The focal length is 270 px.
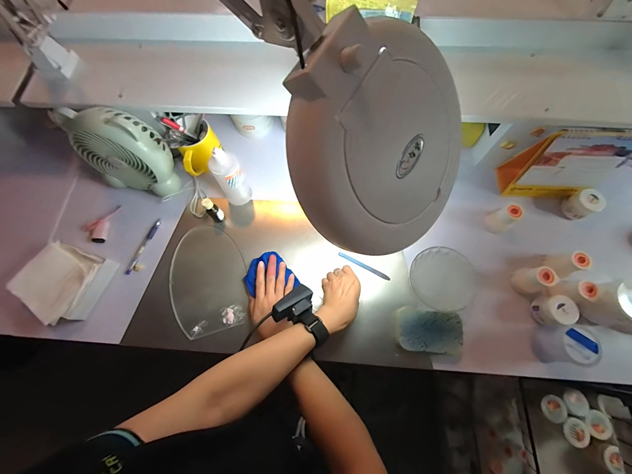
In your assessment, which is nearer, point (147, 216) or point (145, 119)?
point (145, 119)

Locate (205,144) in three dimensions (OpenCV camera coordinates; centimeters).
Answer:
(-24.2, -20.2, 59.0)

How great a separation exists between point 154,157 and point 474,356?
2.420 ft

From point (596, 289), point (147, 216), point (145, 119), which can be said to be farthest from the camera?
point (147, 216)

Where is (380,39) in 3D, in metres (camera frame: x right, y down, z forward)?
(0.054, -0.167, 0.229)

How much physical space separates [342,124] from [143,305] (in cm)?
55.8

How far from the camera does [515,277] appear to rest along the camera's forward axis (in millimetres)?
537

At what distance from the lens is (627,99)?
1.577ft

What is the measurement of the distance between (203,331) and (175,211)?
282mm

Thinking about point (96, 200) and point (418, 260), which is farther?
point (96, 200)

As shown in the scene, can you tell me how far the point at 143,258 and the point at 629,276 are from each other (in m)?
1.03

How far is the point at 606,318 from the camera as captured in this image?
19.10 inches

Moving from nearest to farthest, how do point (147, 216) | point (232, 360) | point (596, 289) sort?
1. point (232, 360)
2. point (596, 289)
3. point (147, 216)

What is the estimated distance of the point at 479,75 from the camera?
1.763 feet

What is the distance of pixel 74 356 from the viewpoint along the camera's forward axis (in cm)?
127.9

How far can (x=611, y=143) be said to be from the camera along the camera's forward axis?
47.6 centimetres

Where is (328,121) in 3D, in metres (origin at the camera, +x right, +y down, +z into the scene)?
(0.010, -0.092, 0.216)

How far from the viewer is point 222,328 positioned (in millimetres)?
534

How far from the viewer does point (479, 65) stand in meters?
0.53

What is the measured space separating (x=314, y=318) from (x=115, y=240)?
0.52m

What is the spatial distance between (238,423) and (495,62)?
2.435 ft

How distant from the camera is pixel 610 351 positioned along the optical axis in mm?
506

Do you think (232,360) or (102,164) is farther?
(102,164)
